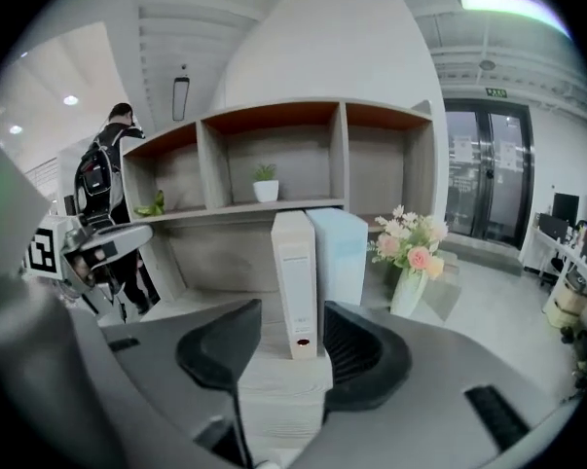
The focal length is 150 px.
Which is at less depth: the beige binder at x=296, y=269 or the point at x=405, y=236?
the beige binder at x=296, y=269
please estimate depth for the point at x=168, y=256
47.2 cm
Let me know the depth of the blue binder at x=348, y=254.
19.9 cm
What's the difference between how far the point at x=338, y=271 is and how far the point at x=244, y=340 is from the camera?
13.4 cm
